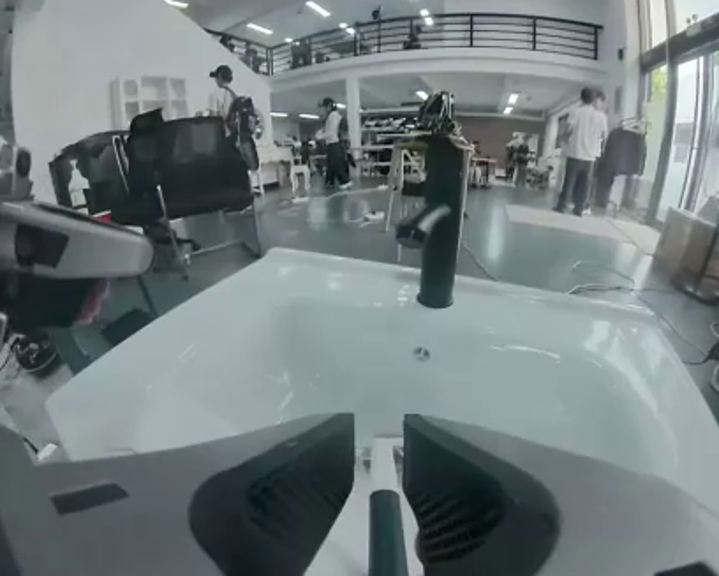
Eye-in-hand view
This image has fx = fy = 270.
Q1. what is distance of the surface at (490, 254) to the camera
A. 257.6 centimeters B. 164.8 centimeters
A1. B

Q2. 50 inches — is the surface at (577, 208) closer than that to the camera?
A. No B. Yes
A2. A

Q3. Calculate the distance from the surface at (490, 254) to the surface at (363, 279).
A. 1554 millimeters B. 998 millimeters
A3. A

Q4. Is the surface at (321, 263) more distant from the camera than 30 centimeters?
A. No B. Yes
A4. B

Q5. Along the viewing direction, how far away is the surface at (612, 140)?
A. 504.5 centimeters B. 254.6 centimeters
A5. B

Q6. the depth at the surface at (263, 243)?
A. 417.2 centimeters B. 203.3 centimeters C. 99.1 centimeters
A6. B

